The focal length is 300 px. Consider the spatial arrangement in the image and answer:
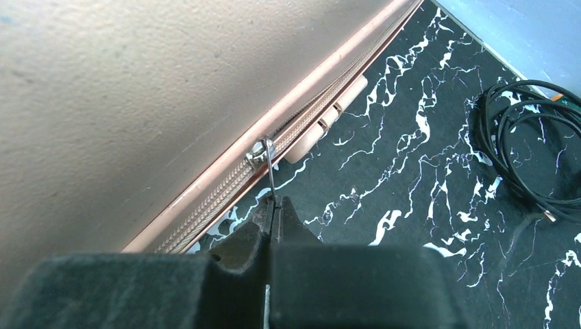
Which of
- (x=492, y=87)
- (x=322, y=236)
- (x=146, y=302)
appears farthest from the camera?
(x=492, y=87)

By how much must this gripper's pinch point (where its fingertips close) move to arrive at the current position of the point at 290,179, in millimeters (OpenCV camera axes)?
(8, -7, 107)

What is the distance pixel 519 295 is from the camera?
0.913ft

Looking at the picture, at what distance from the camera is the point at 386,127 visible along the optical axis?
0.990 ft

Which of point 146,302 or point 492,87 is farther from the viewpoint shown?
point 492,87

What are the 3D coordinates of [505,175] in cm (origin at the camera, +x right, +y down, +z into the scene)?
(22.4, 0.8, 30.7)

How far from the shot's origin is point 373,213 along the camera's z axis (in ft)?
0.875

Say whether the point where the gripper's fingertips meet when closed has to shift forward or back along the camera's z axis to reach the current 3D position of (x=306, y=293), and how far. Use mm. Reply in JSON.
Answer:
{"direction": "back", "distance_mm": 118}

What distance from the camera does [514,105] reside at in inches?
13.54

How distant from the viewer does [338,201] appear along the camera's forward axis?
26.2 cm

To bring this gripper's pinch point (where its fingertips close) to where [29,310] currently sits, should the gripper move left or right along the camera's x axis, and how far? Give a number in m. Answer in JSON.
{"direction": "left", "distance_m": 0.018}

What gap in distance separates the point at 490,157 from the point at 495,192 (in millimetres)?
38

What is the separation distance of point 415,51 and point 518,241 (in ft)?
0.770

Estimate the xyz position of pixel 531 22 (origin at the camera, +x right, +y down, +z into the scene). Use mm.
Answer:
(302, -183, 370)

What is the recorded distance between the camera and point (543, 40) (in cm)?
37.4

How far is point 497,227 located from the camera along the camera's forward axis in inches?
11.72

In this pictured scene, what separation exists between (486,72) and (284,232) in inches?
15.75

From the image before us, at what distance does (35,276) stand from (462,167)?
1.146 feet

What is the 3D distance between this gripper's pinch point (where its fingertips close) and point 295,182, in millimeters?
109

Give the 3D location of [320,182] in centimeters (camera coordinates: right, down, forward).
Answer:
(2.6, 1.3, 26.3)

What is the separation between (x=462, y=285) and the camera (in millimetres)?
31

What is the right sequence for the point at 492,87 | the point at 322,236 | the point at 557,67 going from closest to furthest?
the point at 322,236 → the point at 492,87 → the point at 557,67

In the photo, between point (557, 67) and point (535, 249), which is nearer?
point (535, 249)

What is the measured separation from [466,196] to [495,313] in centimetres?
10.9

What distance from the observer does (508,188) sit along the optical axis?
0.319 meters

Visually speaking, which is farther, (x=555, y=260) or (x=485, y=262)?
(x=555, y=260)

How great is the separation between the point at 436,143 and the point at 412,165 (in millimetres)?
43
